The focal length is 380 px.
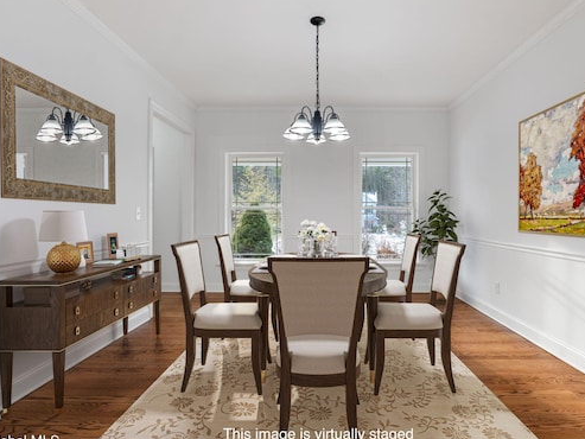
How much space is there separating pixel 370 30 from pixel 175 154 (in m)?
3.69

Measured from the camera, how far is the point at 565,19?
9.65 feet

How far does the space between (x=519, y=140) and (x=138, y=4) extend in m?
3.66

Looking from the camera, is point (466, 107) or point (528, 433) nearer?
point (528, 433)

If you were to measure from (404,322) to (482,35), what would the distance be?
2.68 metres

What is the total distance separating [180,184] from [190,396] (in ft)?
12.7

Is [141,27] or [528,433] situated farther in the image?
[141,27]

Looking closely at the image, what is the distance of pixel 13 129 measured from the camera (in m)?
2.55

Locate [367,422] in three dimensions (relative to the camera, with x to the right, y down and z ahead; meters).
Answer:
(0.43, 1.17, 2.20)

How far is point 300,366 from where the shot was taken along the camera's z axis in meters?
1.91

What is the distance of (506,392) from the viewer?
2.51 metres

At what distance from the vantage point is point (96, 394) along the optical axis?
266 cm

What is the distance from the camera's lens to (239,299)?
351 centimetres

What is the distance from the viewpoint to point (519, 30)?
127 inches

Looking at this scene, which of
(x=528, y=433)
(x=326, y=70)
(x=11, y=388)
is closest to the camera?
(x=528, y=433)

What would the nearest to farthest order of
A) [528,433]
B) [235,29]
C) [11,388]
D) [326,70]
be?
[528,433] < [11,388] < [235,29] < [326,70]

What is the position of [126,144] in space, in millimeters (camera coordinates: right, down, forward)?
(-1648, -756, 3935)

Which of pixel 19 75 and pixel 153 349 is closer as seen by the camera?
pixel 19 75

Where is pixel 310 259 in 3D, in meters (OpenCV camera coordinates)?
(0.09, 0.20, 1.92)

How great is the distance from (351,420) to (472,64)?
3.83 m

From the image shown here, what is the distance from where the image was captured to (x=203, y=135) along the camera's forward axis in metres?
5.90

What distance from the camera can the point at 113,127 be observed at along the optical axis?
3675 millimetres

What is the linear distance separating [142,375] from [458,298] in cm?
414
